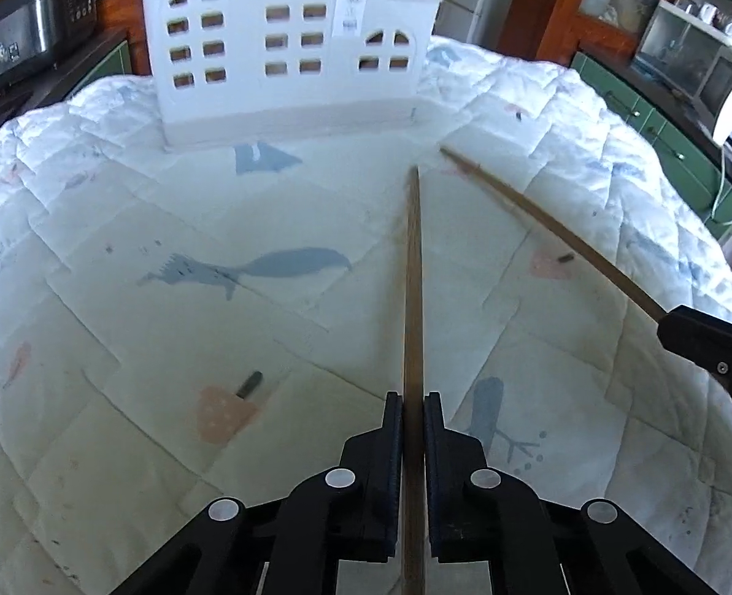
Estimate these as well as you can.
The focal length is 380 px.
The camera's distance to the white utensil holder located at (288, 95) comes out to 224 mm.
Looking through the camera, the quilted cloth located at (103, 310) is about 156 mm away.
Weighing the spot at pixel (662, 262) against the brown wooden chopstick located at (412, 303) for camera distance, the nearer is the brown wooden chopstick located at (412, 303).
The spot at pixel (307, 150) has a depth from the camera of 239 mm.
